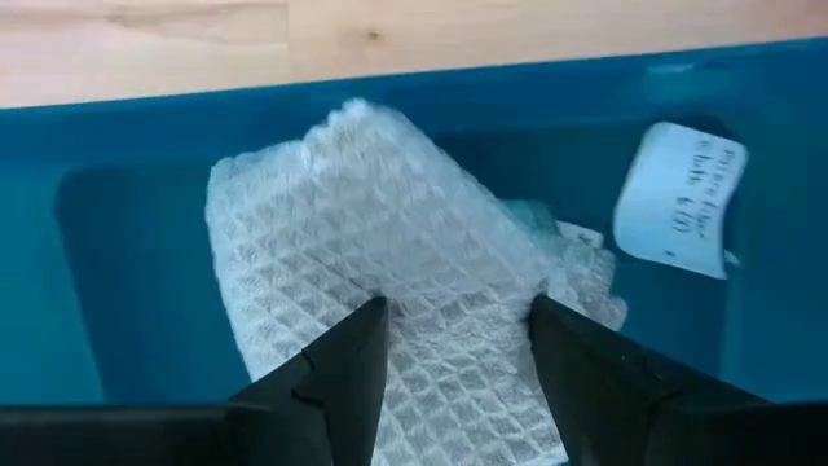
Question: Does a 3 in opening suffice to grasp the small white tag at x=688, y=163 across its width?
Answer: yes

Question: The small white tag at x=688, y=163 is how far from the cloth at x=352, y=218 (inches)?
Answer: around 4.2 in

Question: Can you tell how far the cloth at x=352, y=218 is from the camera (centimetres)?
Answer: around 10.5 cm

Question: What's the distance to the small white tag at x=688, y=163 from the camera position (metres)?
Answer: around 0.131 m

